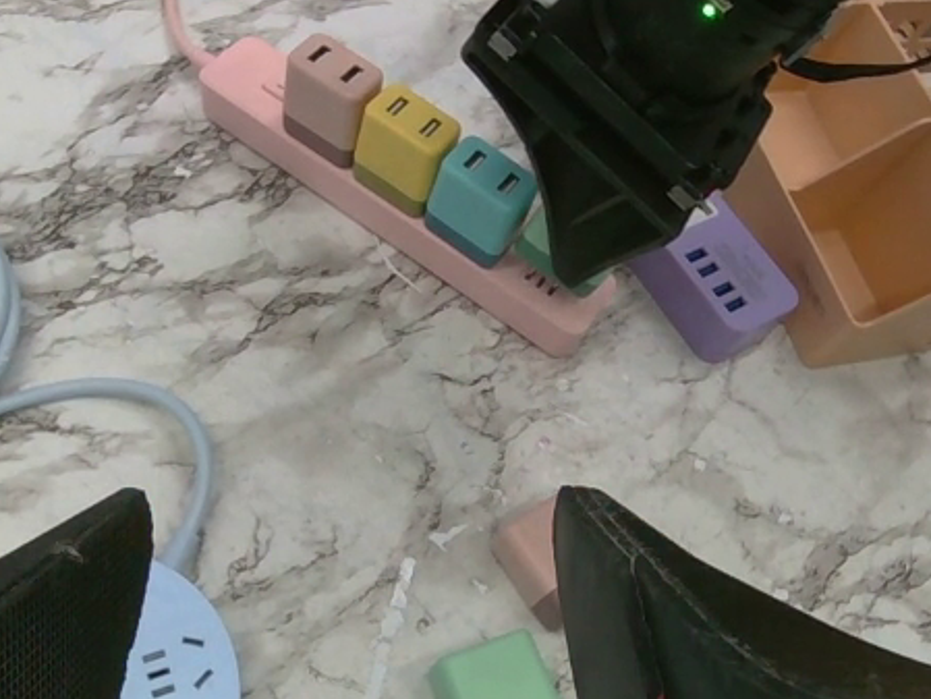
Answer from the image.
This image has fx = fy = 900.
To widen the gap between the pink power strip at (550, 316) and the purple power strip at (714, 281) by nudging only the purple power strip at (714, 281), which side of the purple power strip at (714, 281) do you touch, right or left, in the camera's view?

left

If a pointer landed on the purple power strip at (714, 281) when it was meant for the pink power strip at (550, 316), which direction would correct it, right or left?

left

